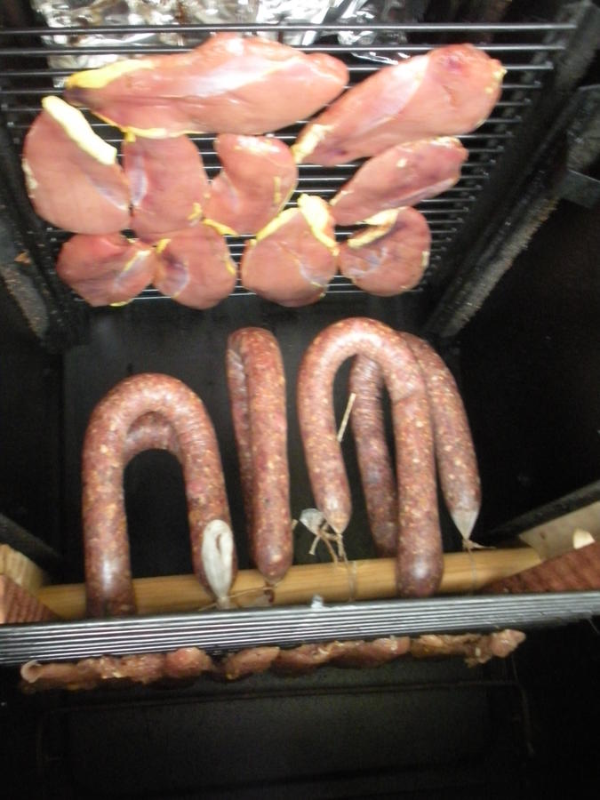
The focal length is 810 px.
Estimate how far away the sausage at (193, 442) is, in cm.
70.2
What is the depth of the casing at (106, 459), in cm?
70.2
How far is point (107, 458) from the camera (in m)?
0.679
